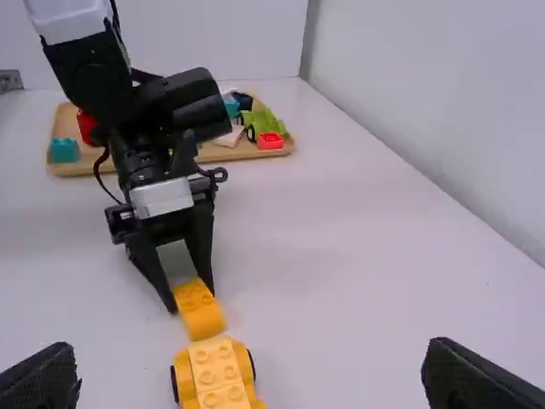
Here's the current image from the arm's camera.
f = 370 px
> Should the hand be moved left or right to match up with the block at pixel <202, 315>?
left
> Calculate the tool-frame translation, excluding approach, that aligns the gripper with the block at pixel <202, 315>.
left 4.2 centimetres, down 13.4 centimetres
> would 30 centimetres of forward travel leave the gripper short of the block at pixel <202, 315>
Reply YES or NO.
NO
